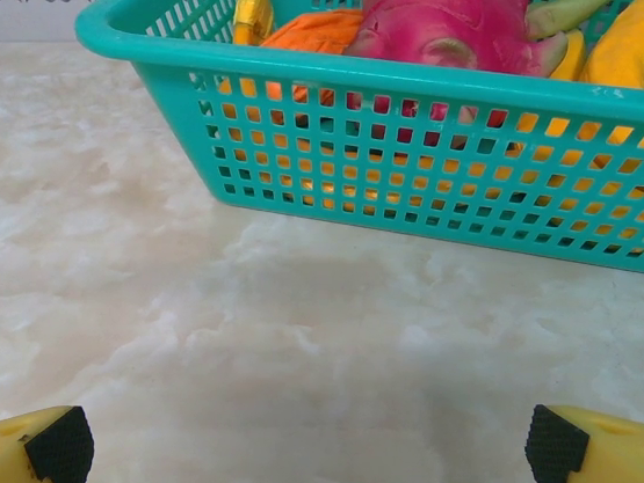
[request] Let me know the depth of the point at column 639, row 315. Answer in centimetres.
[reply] 21.5
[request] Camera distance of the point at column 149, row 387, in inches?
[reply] 7.2
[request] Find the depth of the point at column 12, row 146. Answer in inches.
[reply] 11.8
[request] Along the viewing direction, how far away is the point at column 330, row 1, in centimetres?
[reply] 36.9
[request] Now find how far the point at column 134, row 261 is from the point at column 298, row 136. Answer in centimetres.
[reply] 10.7
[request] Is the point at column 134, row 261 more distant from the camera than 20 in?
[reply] Nope
